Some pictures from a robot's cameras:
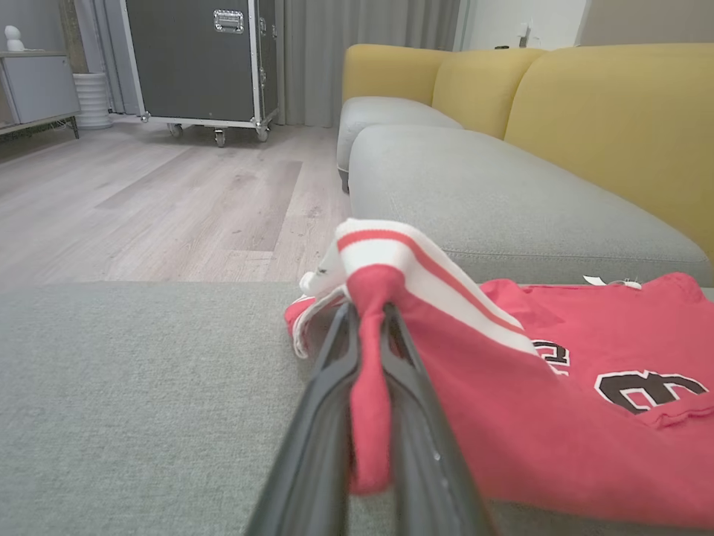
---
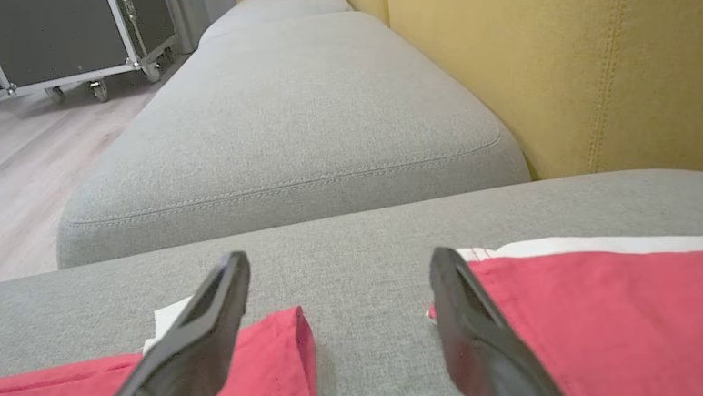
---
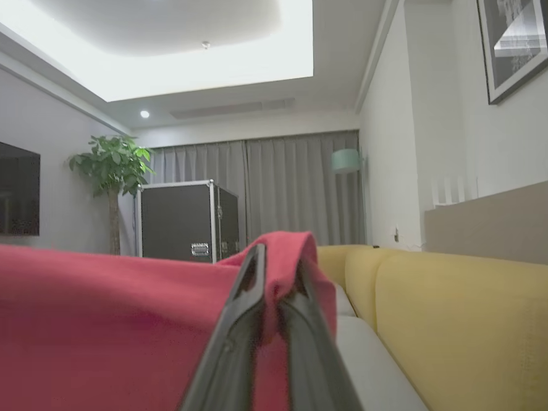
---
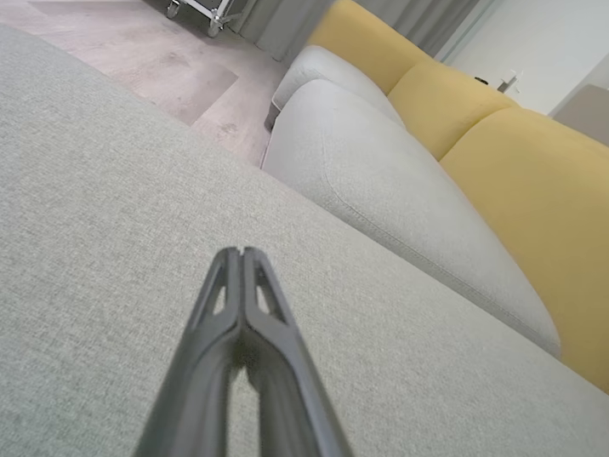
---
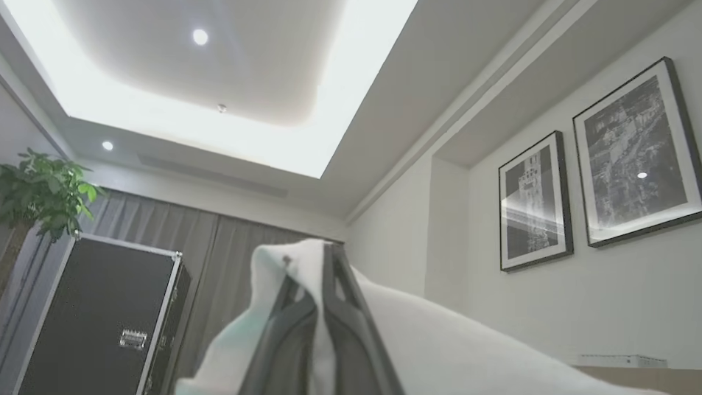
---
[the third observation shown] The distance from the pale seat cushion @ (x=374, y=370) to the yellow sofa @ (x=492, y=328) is 1.5 ft.
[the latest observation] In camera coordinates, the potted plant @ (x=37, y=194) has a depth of 8.0 ft.
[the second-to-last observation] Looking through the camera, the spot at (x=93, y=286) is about 0.6 ft away.
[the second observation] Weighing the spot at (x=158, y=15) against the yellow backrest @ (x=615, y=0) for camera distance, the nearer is the yellow backrest @ (x=615, y=0).
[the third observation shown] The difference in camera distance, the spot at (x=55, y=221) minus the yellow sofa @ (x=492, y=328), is 7.3 ft.
